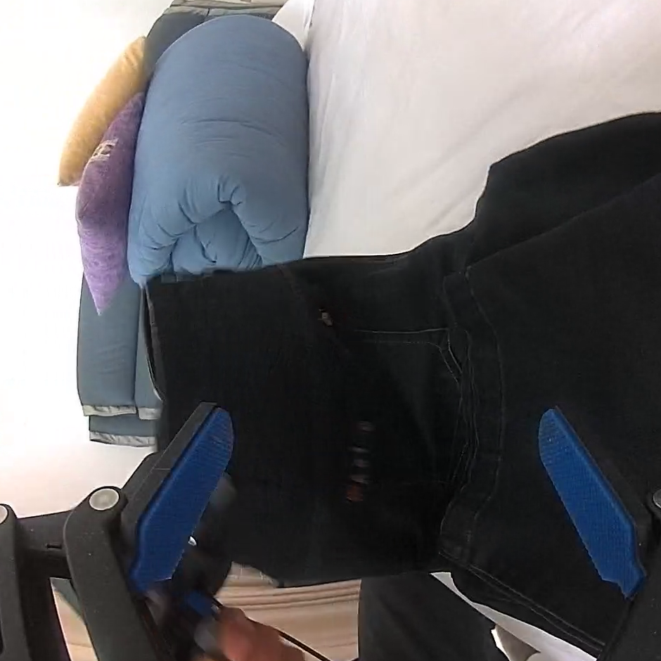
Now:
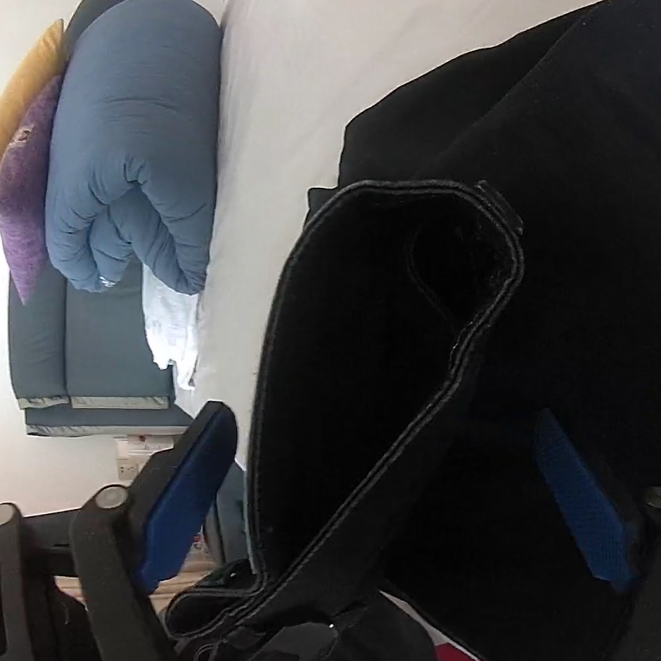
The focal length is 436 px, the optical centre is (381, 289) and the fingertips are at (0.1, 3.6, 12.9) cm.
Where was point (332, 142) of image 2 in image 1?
[454, 176]
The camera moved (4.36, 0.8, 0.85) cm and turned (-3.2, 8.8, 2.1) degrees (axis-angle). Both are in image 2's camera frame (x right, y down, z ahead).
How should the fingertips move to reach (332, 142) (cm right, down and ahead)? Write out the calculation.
In image 1: (454, 176)
Lens distortion: too large to triangulate
Estimated depth ~ 31.0 cm
Right of the camera ~ -3.7 cm
Down from the camera ~ -11.0 cm
From the fingertips = (right, down, depth) - fingertips = (-3.7, -11.0, 31.0) - (0.1, 3.6, 12.9) = (-3.8, -14.6, 18.1) cm
Between the fingers? no
